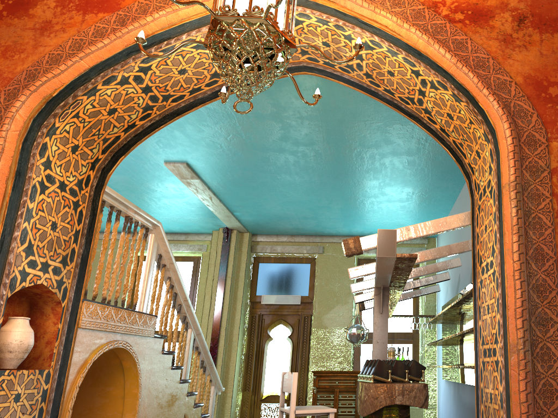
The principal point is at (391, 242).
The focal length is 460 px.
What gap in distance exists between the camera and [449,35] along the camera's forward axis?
12.2 ft

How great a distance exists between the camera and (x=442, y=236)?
1048cm

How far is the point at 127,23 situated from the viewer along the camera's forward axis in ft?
11.9

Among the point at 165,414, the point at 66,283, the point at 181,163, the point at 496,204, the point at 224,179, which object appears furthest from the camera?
the point at 224,179

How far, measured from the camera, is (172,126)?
6.13m

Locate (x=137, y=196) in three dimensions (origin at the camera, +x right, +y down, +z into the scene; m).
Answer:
(-4.78, -0.85, 8.71)

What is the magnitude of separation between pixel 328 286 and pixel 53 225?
7436 mm

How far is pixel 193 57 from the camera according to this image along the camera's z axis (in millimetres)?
4137

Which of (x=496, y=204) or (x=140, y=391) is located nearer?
(x=496, y=204)

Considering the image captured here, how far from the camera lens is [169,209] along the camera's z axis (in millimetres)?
9437

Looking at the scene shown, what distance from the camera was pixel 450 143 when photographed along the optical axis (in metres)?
4.57

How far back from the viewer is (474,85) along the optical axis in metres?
3.58

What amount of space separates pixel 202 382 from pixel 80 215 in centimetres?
433

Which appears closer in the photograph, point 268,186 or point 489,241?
point 489,241

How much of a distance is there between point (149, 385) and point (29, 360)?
74.6 inches

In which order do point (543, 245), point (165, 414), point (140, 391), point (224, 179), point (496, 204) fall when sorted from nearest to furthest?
1. point (543, 245)
2. point (496, 204)
3. point (140, 391)
4. point (165, 414)
5. point (224, 179)

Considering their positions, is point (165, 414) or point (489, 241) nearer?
point (489, 241)

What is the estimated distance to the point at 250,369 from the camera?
1062 centimetres

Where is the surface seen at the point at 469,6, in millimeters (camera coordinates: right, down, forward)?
(614, -1947, 3825)

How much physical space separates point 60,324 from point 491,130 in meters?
3.91

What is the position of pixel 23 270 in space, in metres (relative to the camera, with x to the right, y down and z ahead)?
(-2.76, 0.21, 3.49)

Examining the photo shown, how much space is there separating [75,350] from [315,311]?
268 inches

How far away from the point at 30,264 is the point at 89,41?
1773mm
